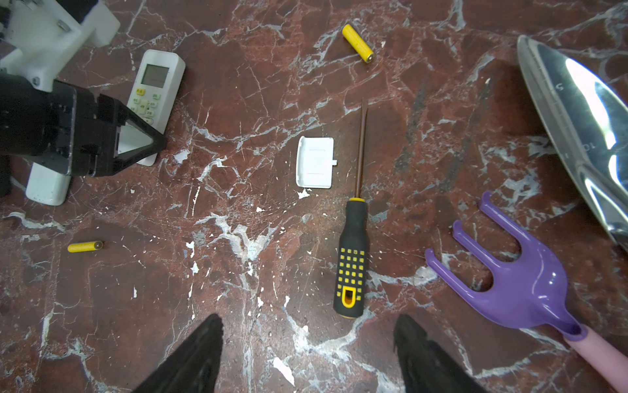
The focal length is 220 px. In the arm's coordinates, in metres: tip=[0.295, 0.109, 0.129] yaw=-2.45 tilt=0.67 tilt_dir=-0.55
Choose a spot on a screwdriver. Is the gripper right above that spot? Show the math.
Screwdriver: at (352, 259)
Spot straight below the gripper: (334, 276)
Gap right in the picture ≈ 0.018 m
Gap up in the picture ≈ 0.017 m
Picture right, in the arm's axes = (cos(yaw), sin(yaw)) = (cos(-2.45), sin(-2.45)) = (-0.770, -0.638)
Picture up, in the arm's axes = (-sin(yaw), cos(yaw)) = (0.638, -0.770)
Move = gap right * picture right + gap up * picture up = 0.018 * (-0.770, -0.638) + 0.017 * (0.638, -0.770) = (-0.003, -0.025) m
New position = tip + move = (0.295, 0.109) + (-0.003, -0.025) = (0.292, 0.084) m
Length of the move = sqrt((-0.003)^2 + (-0.025)^2) = 0.025 m
Lined up (within 0.02 m)? 0.025 >= 0.02, so no
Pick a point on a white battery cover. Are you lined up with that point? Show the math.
White battery cover: at (314, 161)
Spot straight below the gripper: (334, 276)
Gap right in the picture ≈ -0.018 m
Gap up in the picture ≈ 0.106 m
Picture right, in the arm's axes = (cos(yaw), sin(yaw)) = (cos(-2.45), sin(-2.45)) = (-0.770, -0.638)
Picture up, in the arm's axes = (-sin(yaw), cos(yaw)) = (0.638, -0.770)
Move = gap right * picture right + gap up * picture up = -0.018 * (-0.770, -0.638) + 0.106 * (0.638, -0.770) = (0.081, -0.070) m
New position = tip + move = (0.295, 0.109) + (0.081, -0.070) = (0.376, 0.039) m
Length of the move = sqrt(0.081^2 + (-0.070)^2) = 0.107 m
Lined up (within 0.02 m)? 0.107 >= 0.02, so no
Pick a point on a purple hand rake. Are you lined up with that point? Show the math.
Purple hand rake: at (520, 282)
Spot straight below the gripper: (334, 276)
Gap right in the picture ≈ 0.145 m
Gap up in the picture ≈ 0.002 m
Picture right, in the arm's axes = (cos(yaw), sin(yaw)) = (cos(-2.45), sin(-2.45)) = (-0.770, -0.638)
Picture up, in the arm's axes = (-sin(yaw), cos(yaw)) = (0.638, -0.770)
Move = gap right * picture right + gap up * picture up = 0.145 * (-0.770, -0.638) + 0.002 * (0.638, -0.770) = (-0.110, -0.094) m
New position = tip + move = (0.295, 0.109) + (-0.110, -0.094) = (0.185, 0.015) m
Length of the move = sqrt((-0.110)^2 + (-0.094)^2) = 0.145 m
Lined up (within 0.02 m)? 0.145 >= 0.02, so no
